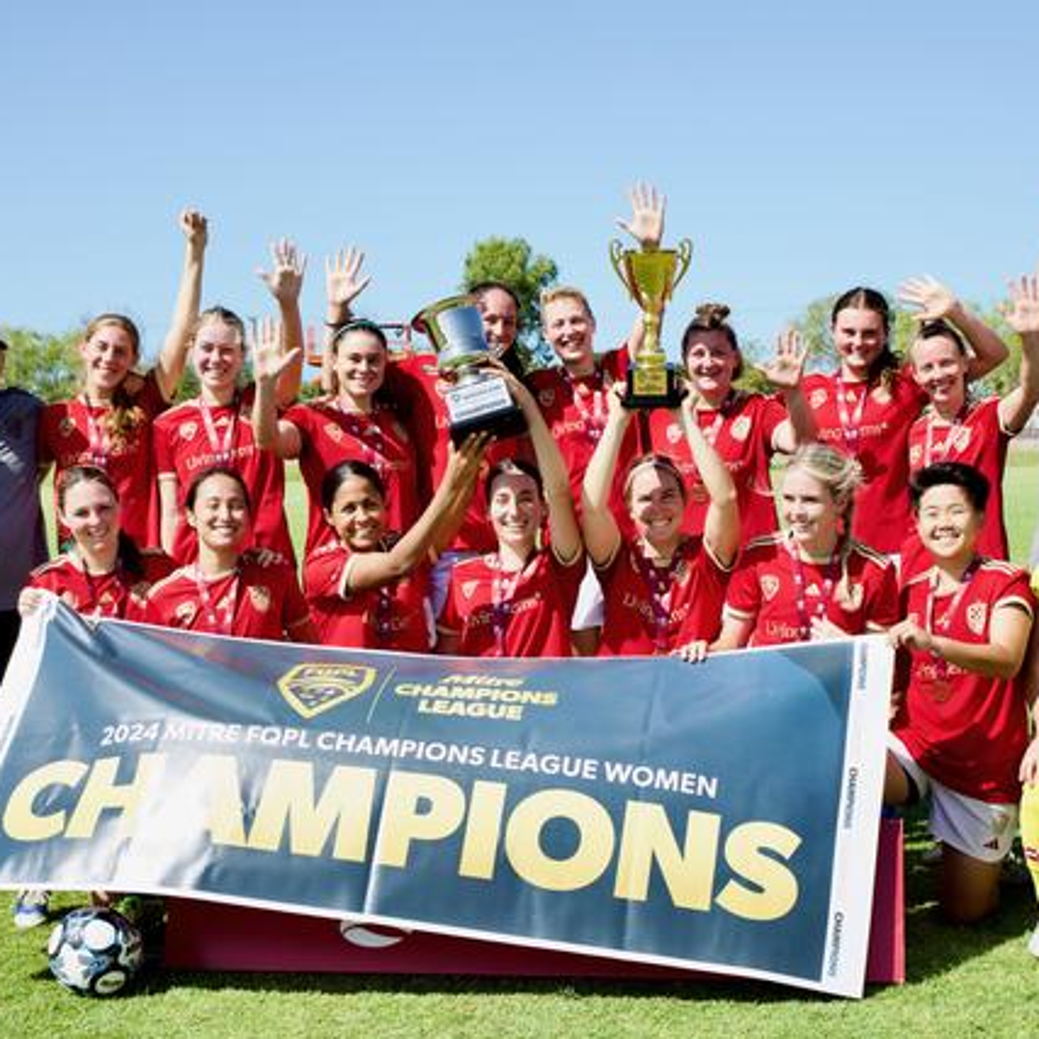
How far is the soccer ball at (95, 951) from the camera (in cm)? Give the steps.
Opposite edges: (46, 951), (144, 951)
Real span ≈ 32.0 cm
Span in pixels = 144 - 46 = 98 px
Focal length ≈ 1370 px
Depth = focal length · real span / span in pixels = 1370 · 32.0 / 98 = 447.3 cm
